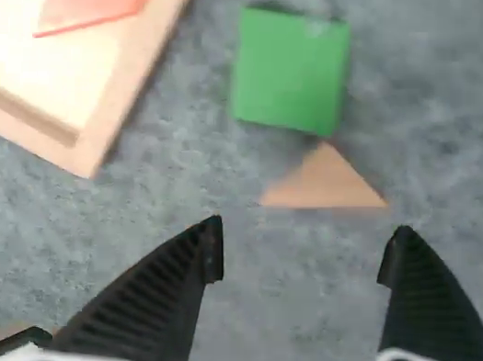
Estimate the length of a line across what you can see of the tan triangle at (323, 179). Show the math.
Physical size ≈ 2.6 cm
Edge pixels: (323, 141), (323, 208)
Size in pixels = 208 − 141 = 67 px
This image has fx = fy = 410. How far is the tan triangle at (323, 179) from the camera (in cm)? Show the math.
Depth = focal length × physical size ÷ size in pixels = 410 × 2.6 ÷ 67 = 15.9 cm
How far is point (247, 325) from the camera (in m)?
0.20
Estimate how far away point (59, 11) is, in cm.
12.9
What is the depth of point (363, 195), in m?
0.15
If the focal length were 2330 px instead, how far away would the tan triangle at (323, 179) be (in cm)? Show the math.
Depth = focal length × physical size ÷ size in pixels = 2330 × 2.6 ÷ 67 = 90.4 cm
